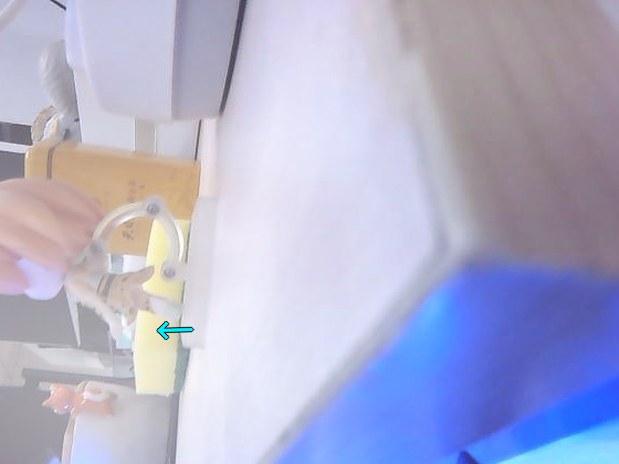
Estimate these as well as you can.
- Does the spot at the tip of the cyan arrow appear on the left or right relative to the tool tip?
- left
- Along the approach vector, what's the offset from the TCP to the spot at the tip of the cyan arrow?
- around 6.8 inches
